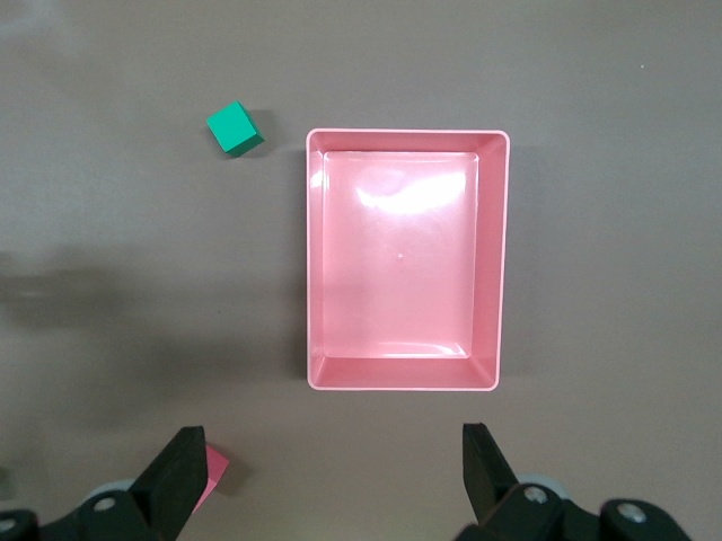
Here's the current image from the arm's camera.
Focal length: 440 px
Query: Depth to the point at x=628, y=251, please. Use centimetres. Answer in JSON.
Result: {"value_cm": 62.8}
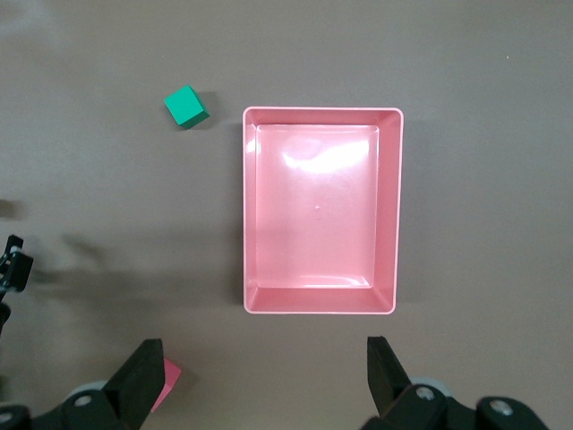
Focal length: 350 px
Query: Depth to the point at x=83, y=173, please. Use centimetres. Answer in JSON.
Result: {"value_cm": 63.3}
